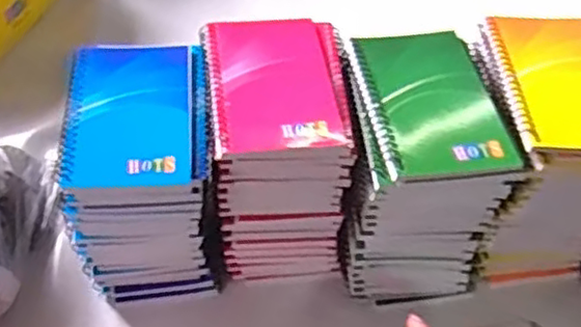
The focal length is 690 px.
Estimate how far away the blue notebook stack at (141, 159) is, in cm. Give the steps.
Edges: (124, 45), (148, 301)
Physical span ≈ 19.5 cm
Apparent span = √((148 − 124)² + (301 − 45)²) = 257 px
Depth = focal length × physical span ÷ apparent span = 690 × 19.5 ÷ 257 = 52.4 cm
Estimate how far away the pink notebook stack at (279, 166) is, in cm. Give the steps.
Edges: (271, 20), (295, 278)
Physical span ≈ 20.2 cm
Apparent span = √((295 − 271)² + (278 − 20)²) = 259 px
Depth = focal length × physical span ÷ apparent span = 690 × 20.2 ÷ 259 = 53.8 cm
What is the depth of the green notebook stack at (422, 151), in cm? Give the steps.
Edges: (435, 31), (433, 298)
Physical span ≈ 20.2 cm
Apparent span = √((435 − 433)² + (298 − 31)²) = 267 px
Depth = focal length × physical span ÷ apparent span = 690 × 20.2 ÷ 267 = 52.2 cm
